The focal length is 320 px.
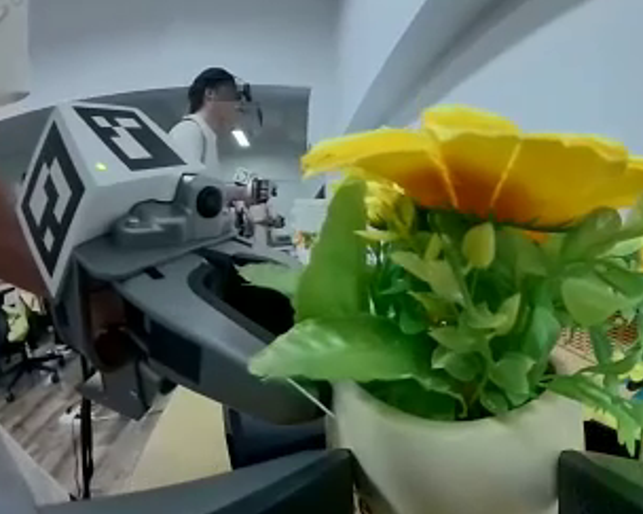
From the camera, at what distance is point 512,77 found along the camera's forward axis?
23.59 inches

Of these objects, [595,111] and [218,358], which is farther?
[595,111]

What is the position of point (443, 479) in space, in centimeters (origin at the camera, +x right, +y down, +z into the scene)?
(2.7, 5.7, 6.6)

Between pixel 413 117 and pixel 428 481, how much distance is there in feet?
4.60

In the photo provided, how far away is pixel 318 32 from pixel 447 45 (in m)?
2.59

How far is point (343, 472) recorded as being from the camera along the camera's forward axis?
8.2cm

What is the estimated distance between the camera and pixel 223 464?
0.813ft

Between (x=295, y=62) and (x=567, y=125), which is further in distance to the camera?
(x=295, y=62)

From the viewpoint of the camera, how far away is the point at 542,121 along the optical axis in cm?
51.2

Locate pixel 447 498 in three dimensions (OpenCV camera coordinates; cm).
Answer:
(2.8, 6.3, 6.6)

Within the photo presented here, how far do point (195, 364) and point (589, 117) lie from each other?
618 mm

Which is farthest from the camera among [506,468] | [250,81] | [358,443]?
[250,81]

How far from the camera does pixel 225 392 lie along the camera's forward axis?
125 millimetres

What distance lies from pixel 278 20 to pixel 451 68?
2.78 metres

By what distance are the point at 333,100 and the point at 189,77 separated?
1.35 m

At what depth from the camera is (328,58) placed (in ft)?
9.84

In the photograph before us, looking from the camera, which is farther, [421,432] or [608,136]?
[608,136]

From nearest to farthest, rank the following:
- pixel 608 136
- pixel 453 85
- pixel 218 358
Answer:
1. pixel 218 358
2. pixel 608 136
3. pixel 453 85

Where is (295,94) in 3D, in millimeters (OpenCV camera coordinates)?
(-336, -1610, 3213)

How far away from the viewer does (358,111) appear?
164.9cm

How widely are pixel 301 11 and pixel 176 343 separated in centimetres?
372.4

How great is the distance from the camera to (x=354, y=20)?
1.81 metres

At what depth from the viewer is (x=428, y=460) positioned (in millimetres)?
68
